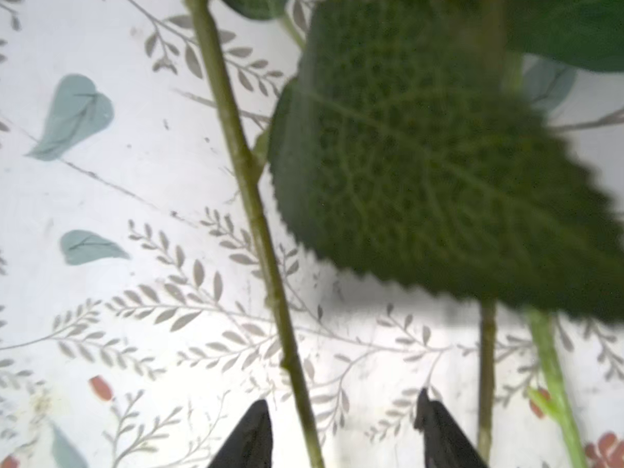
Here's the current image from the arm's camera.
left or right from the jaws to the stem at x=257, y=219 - left
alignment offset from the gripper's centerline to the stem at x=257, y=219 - 3 cm left, then 4 cm up
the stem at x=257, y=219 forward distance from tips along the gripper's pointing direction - 4 cm
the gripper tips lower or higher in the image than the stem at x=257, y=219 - lower
